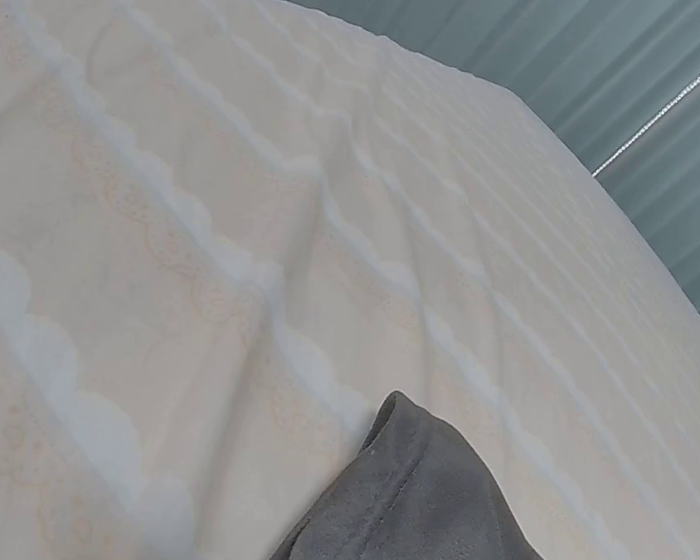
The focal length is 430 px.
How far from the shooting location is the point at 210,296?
15.0 cm

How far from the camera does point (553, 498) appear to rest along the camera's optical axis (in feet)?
0.581

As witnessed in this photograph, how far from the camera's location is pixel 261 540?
103 millimetres

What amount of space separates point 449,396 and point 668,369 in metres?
0.403

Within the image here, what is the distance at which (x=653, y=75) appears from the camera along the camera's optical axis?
112.9 cm

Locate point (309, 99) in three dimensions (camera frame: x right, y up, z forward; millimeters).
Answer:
(-30, 131, 312)

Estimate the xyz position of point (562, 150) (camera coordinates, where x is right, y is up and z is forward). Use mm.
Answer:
(489, 323, 956)

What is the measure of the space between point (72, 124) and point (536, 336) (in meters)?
0.278

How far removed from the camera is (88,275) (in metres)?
0.130

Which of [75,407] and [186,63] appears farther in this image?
[186,63]

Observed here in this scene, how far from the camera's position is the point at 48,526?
7.9 cm

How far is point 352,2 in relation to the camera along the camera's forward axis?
1640 mm

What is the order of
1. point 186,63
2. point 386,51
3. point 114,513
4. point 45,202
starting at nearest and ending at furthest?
1. point 114,513
2. point 45,202
3. point 186,63
4. point 386,51

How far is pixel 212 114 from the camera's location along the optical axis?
0.767 feet

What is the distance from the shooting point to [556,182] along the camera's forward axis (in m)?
0.639

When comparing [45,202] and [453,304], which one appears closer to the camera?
[45,202]

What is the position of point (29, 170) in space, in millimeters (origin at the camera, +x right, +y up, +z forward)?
(-119, 46, 144)

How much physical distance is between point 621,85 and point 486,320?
1.387 m

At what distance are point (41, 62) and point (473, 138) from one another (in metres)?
0.430

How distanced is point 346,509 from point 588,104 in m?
1.528

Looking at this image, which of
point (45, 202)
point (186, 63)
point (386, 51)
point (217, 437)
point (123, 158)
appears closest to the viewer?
point (217, 437)

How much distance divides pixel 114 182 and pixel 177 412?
0.327ft

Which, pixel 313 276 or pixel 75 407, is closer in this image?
pixel 75 407
